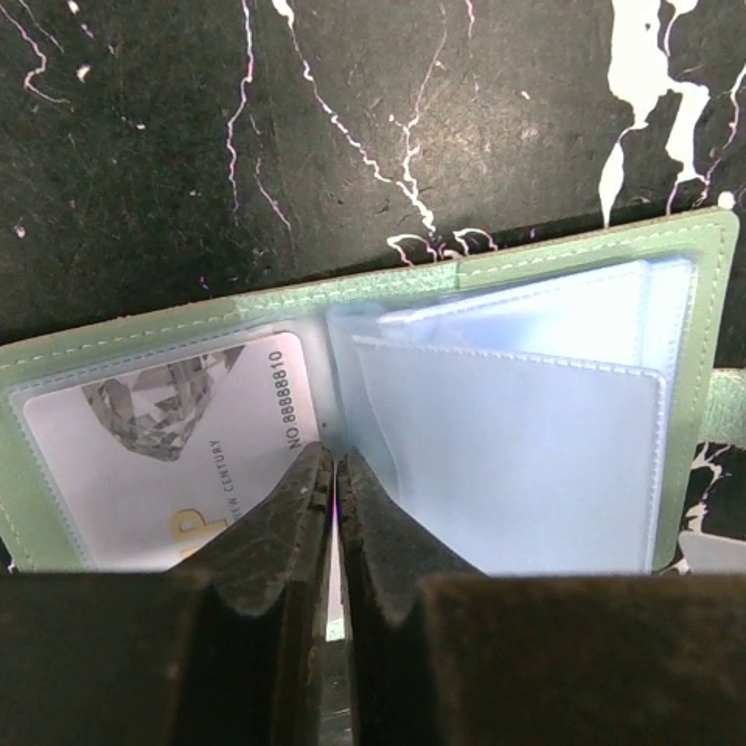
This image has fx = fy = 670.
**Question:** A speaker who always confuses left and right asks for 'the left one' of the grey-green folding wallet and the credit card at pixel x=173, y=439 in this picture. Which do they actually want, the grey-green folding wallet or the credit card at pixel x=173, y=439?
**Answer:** the grey-green folding wallet

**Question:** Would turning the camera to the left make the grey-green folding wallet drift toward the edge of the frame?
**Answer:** yes

